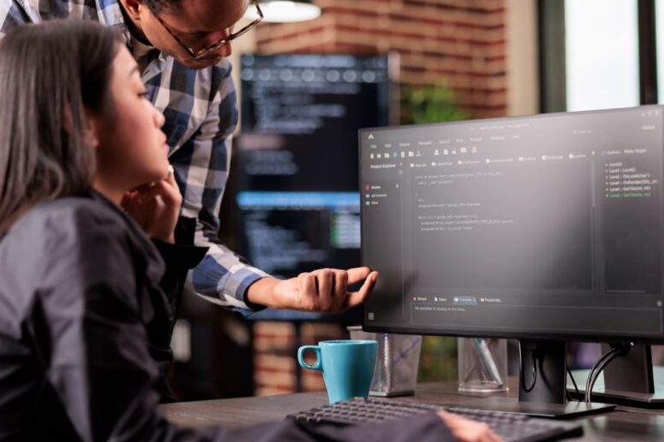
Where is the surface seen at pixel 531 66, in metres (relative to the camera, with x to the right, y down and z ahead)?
(1.02, -0.79, 5.49)

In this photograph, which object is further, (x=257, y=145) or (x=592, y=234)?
(x=257, y=145)

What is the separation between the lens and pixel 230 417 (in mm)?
1589

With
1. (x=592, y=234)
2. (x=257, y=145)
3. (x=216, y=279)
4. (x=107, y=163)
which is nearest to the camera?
(x=107, y=163)

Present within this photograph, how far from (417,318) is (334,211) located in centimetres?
297

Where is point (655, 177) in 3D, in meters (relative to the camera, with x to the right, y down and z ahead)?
(0.44, -0.06, 1.45)

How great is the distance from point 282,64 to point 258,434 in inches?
147

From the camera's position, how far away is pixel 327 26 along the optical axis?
4958 millimetres

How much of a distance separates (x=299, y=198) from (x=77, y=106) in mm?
3449

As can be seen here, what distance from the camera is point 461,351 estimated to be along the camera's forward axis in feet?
6.08

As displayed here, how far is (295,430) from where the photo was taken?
1.10 metres

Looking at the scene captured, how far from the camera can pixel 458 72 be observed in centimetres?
538

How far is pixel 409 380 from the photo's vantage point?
1815mm

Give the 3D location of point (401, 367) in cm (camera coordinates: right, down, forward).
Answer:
(12, 24, 180)

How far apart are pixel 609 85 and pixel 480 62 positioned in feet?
2.22

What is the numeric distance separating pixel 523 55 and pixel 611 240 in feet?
13.5

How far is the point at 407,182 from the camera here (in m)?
1.69

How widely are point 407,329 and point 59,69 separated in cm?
74

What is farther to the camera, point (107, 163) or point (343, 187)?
point (343, 187)

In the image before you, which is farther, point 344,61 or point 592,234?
point 344,61

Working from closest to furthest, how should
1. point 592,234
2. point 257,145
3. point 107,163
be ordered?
point 107,163 < point 592,234 < point 257,145

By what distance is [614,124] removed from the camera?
1.48m

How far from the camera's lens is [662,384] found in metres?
1.89
